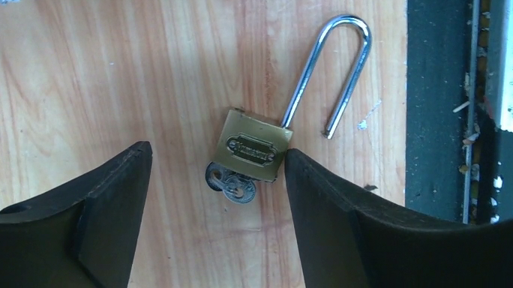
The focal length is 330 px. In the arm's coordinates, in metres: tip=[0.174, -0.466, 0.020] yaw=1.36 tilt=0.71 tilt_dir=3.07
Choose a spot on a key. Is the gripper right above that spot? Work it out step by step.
Key: at (231, 184)
Going straight down, the gripper lands at: (217, 150)
Offset right in the picture ≈ 0.006 m
Offset up in the picture ≈ -0.018 m
Picture right, in the arm's axes = (cos(yaw), sin(yaw)) = (cos(1.36), sin(1.36)) = (0.209, 0.978)
Picture up, in the arm's axes = (-sin(yaw), cos(yaw)) = (-0.978, 0.209)
Move = offset right * picture right + offset up * picture up = 0.006 * (0.209, 0.978) + (-0.018) * (-0.978, 0.209) = (0.019, 0.002) m
Goal = tip + move = (0.174, -0.466) + (0.019, 0.002) = (0.193, -0.464) m
Length of the move = sqrt(0.019^2 + 0.002^2) = 0.019 m
Lined up (within 0.02 m)? 0.019 < 0.02, so yes
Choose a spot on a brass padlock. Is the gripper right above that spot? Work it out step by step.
Brass padlock: at (253, 144)
Going straight down, the gripper lands at: (217, 150)
Offset right in the picture ≈ 0.017 m
Offset up in the picture ≈ 0.004 m
Picture right, in the arm's axes = (cos(yaw), sin(yaw)) = (cos(1.36), sin(1.36)) = (0.209, 0.978)
Picture up, in the arm's axes = (-sin(yaw), cos(yaw)) = (-0.978, 0.209)
Move = offset right * picture right + offset up * picture up = 0.017 * (0.209, 0.978) + 0.004 * (-0.978, 0.209) = (0.000, 0.017) m
Goal = tip + move = (0.174, -0.466) + (0.000, 0.017) = (0.174, -0.449) m
Length of the move = sqrt(0.000^2 + 0.017^2) = 0.017 m
Lined up (within 0.02 m)? 0.017 < 0.02, so yes
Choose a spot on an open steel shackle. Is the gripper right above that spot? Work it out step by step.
Open steel shackle: at (337, 63)
Going straight down, the gripper lands at: (217, 150)
Offset right in the picture ≈ 0.052 m
Offset up in the picture ≈ 0.041 m
Picture right, in the arm's axes = (cos(yaw), sin(yaw)) = (cos(1.36), sin(1.36)) = (0.209, 0.978)
Picture up, in the arm's axes = (-sin(yaw), cos(yaw)) = (-0.978, 0.209)
Move = offset right * picture right + offset up * picture up = 0.052 * (0.209, 0.978) + 0.041 * (-0.978, 0.209) = (-0.029, 0.059) m
Goal = tip + move = (0.174, -0.466) + (-0.029, 0.059) = (0.145, -0.407) m
Length of the move = sqrt((-0.029)^2 + 0.059^2) = 0.066 m
Lined up (within 0.02 m)? 0.066 >= 0.02, so no
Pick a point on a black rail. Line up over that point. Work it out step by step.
Black rail: at (436, 78)
Going straight down, the gripper lands at: (217, 150)
Offset right in the picture ≈ 0.105 m
Offset up in the picture ≈ 0.035 m
Picture right, in the arm's axes = (cos(yaw), sin(yaw)) = (cos(1.36), sin(1.36)) = (0.209, 0.978)
Picture up, in the arm's axes = (-sin(yaw), cos(yaw)) = (-0.978, 0.209)
Move = offset right * picture right + offset up * picture up = 0.105 * (0.209, 0.978) + 0.035 * (-0.978, 0.209) = (-0.012, 0.110) m
Goal = tip + move = (0.174, -0.466) + (-0.012, 0.110) = (0.162, -0.356) m
Length of the move = sqrt((-0.012)^2 + 0.110^2) = 0.111 m
Lined up before the move (within 0.02 m)? 0.111 >= 0.02, so no
